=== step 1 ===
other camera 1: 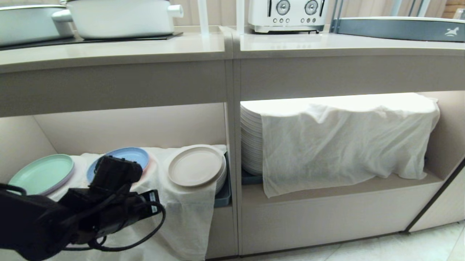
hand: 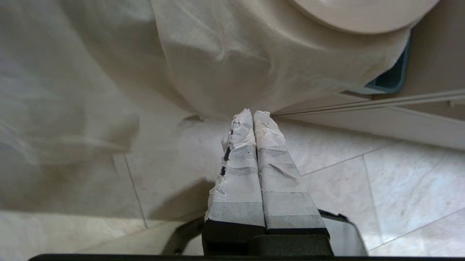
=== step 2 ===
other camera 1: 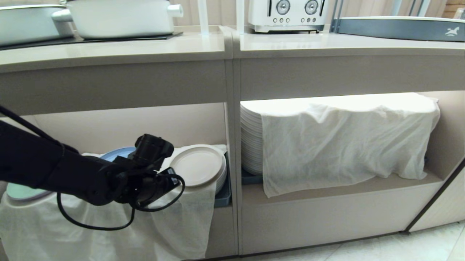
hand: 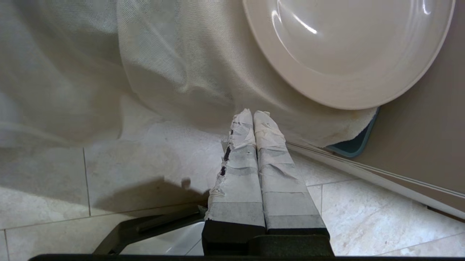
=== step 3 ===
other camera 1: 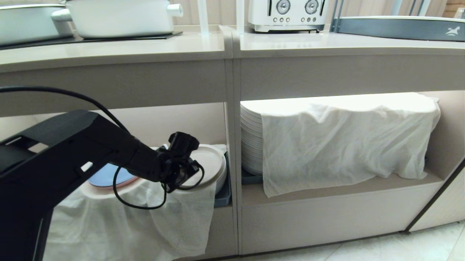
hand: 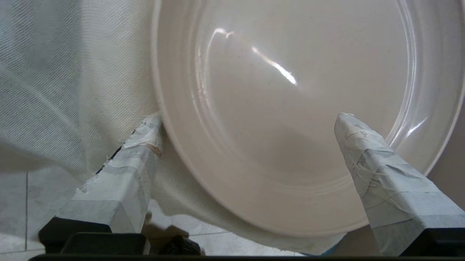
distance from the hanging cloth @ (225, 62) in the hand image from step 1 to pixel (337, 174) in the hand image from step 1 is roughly 664 mm
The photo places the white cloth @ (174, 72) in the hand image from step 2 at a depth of 192 mm.
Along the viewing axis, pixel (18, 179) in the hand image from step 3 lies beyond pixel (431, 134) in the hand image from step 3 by 341 mm.
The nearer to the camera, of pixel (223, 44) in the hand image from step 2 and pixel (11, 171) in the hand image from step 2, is pixel (223, 44) in the hand image from step 2.
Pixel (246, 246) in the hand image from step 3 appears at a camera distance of 700 mm.
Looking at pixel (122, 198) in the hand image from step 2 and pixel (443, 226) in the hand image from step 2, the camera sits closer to pixel (122, 198) in the hand image from step 2.
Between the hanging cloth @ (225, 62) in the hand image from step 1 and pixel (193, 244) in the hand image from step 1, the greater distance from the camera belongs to pixel (193, 244) in the hand image from step 1.
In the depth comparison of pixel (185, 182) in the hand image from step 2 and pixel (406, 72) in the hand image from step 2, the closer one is pixel (406, 72) in the hand image from step 2.
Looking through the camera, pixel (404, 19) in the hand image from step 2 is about 217 mm away.
